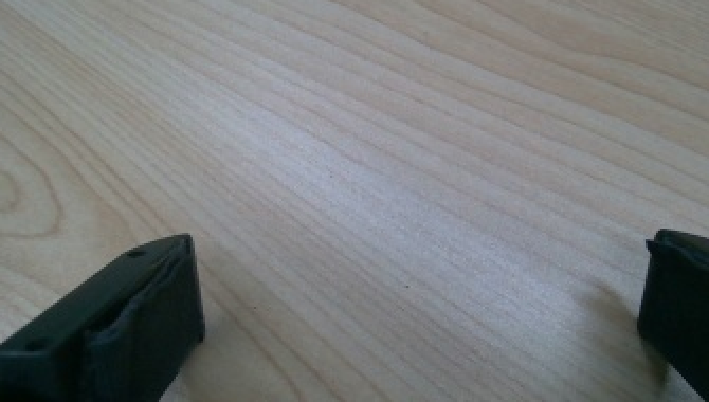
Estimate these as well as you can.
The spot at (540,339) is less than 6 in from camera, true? Yes.
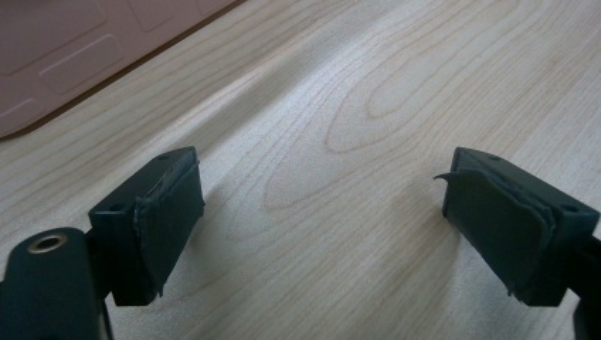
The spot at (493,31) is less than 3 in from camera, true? No.
